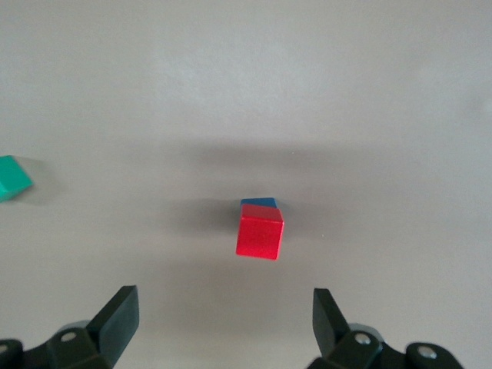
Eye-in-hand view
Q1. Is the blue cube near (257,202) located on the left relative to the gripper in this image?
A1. No.

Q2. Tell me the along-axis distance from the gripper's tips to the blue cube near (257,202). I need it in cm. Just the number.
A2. 25.8

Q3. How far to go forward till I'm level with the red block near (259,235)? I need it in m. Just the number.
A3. 0.177

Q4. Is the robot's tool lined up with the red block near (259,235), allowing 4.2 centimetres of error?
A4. Yes.

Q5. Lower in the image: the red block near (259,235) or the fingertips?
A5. The fingertips.

